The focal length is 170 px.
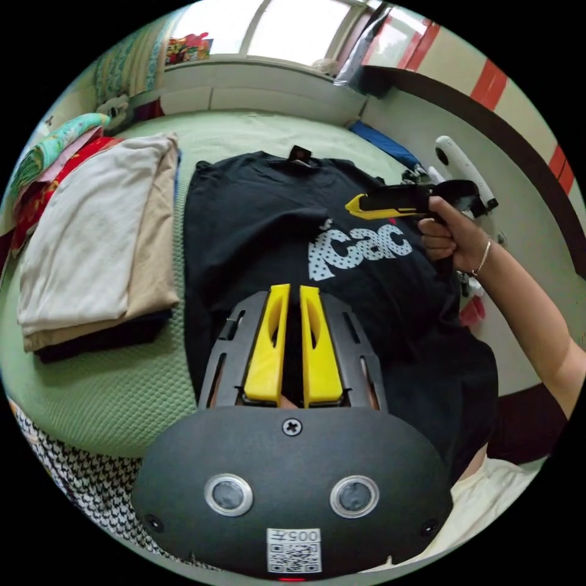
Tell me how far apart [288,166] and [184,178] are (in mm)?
249

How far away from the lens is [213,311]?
7.54 inches

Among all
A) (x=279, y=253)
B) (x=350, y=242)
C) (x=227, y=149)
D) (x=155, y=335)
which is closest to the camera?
(x=155, y=335)

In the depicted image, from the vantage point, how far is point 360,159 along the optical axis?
1.915 feet

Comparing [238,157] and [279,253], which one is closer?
[279,253]

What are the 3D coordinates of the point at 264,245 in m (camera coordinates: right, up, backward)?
(-0.046, 0.077, -0.243)

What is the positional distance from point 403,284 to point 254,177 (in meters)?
0.375

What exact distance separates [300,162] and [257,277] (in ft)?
1.096

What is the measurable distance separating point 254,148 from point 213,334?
1.734 feet

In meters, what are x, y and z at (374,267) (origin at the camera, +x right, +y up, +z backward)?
(0.136, 0.052, -0.274)

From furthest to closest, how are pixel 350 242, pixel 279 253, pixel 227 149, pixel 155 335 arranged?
pixel 227 149 → pixel 350 242 → pixel 279 253 → pixel 155 335

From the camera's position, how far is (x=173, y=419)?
13.7 cm

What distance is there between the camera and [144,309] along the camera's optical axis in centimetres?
13.8

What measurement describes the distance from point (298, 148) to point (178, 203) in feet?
1.048

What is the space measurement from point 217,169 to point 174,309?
30.2 centimetres

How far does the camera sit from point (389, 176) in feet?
1.884

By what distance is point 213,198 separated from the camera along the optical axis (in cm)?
25.2

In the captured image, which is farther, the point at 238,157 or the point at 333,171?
the point at 333,171

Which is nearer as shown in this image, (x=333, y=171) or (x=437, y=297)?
(x=437, y=297)

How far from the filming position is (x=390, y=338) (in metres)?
0.236

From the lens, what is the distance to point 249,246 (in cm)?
23.4

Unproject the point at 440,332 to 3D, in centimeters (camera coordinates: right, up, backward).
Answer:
(30.3, -7.1, -27.7)

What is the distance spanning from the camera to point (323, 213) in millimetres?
301
